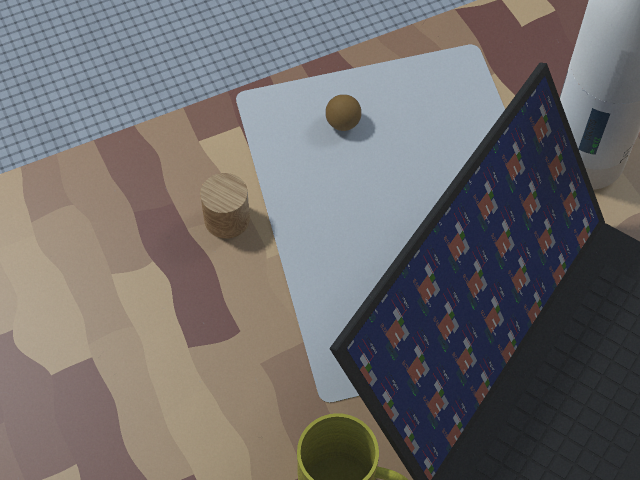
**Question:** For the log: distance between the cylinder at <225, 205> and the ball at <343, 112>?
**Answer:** My estimate is 176 mm.

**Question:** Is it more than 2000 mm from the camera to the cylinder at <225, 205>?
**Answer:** No

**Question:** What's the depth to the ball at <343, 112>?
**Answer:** I'd estimate 1288 mm.

